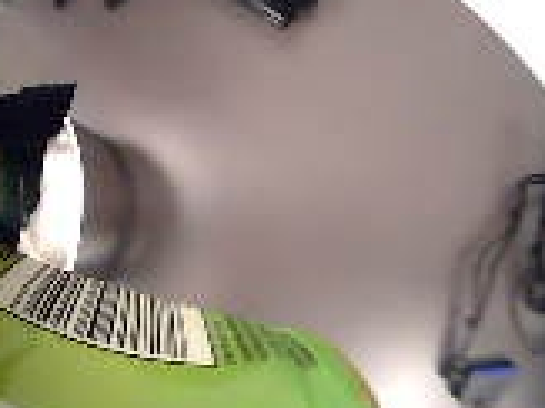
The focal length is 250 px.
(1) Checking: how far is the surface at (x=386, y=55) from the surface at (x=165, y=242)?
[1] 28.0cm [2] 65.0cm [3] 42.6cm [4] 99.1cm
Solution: 1
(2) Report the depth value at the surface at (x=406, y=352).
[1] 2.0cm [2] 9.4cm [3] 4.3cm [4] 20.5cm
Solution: 4
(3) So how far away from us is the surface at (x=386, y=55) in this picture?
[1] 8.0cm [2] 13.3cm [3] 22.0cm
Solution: 3
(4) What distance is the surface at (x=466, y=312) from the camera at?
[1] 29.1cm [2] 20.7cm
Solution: 2
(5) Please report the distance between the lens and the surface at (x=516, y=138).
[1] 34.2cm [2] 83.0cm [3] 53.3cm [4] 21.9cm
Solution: 4
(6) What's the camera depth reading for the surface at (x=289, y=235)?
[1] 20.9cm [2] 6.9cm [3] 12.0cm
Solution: 1
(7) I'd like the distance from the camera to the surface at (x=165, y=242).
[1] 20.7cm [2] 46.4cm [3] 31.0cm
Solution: 1
